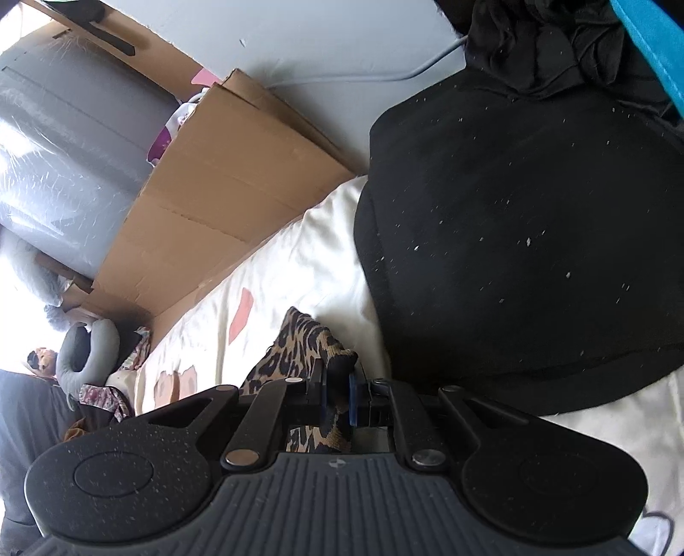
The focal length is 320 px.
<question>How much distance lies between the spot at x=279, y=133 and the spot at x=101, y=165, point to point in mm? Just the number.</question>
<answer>406</answer>
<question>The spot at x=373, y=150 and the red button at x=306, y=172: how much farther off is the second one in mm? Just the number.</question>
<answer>No red button visible.</answer>
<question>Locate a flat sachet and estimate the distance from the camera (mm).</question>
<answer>Flat sachet not visible.</answer>
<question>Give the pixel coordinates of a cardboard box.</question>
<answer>x=222, y=205</answer>
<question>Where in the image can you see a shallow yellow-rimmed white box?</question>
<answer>No shallow yellow-rimmed white box in this image.</answer>
